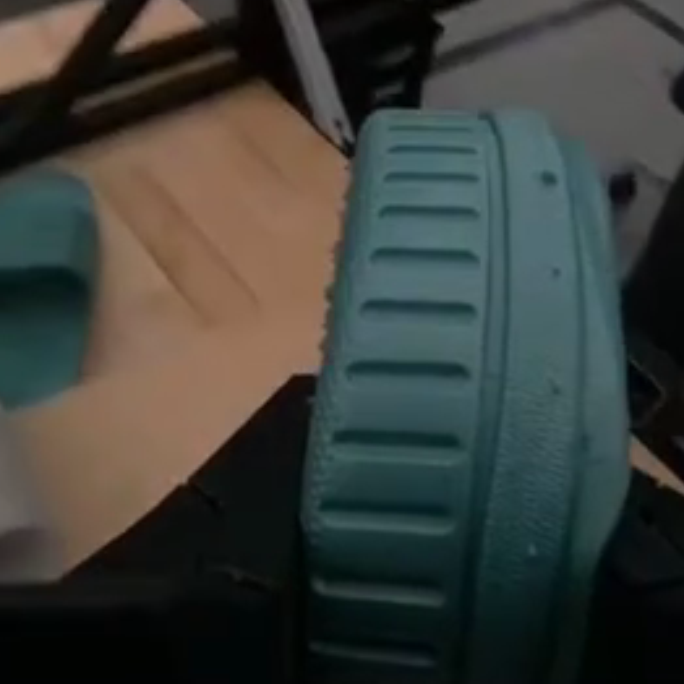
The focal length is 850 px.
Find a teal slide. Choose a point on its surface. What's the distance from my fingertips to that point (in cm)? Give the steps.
Where the fingertips would meet: at (397, 427), depth ~ 11.0 cm
Teal slide: at (458, 583), depth ~ 6.7 cm
Forward = object depth - fingertip depth = 6.7 - 11.0 = -4.3 cm
Right of the fingertips ~ 0.1 cm
Down from the fingertips ~ 0.5 cm
Distance = sqrt(forward**2 + right**2 + down**2) = sqrt((-4.3)**2 + 0.1**2 + 0.5**2) = 4.3 cm
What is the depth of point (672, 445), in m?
0.561
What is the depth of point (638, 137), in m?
2.033
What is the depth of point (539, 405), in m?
0.071
